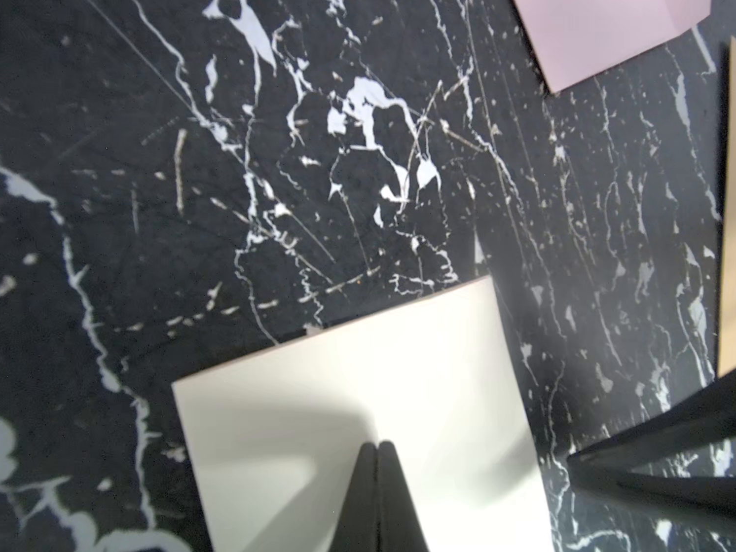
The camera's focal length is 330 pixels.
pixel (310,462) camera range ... 94mm
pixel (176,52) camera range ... 89mm
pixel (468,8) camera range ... 124mm
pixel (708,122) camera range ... 182mm
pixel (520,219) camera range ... 127mm
